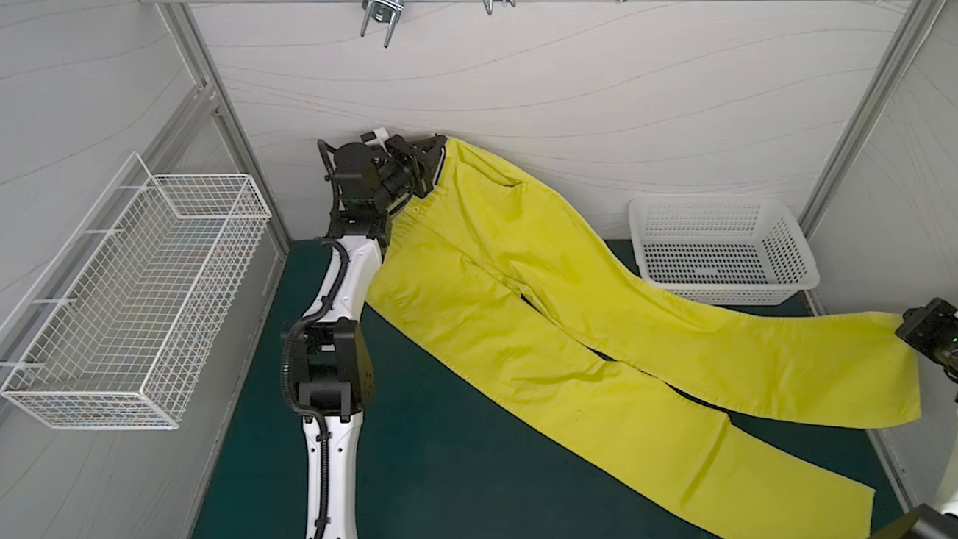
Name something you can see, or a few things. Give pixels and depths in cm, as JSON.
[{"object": "metal U-bolt hook", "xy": [385, 1], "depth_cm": 79.9}]
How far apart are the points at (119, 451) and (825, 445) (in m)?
1.101
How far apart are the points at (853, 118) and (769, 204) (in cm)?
23.1
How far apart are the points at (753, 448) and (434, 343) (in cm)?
61.4
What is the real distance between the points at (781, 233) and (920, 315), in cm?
50.7
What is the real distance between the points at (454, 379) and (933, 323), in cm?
74.1
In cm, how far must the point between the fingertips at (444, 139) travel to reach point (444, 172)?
5.7
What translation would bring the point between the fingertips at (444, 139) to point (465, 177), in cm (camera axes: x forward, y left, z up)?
1.3, -3.5, -6.5
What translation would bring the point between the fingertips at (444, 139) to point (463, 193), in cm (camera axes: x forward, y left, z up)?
2.7, -3.1, -9.0
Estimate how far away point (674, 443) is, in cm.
94.1
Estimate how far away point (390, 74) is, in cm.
95.9
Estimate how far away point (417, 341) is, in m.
1.065
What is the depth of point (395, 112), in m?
1.010
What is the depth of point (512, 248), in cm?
104.4
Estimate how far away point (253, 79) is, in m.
0.956
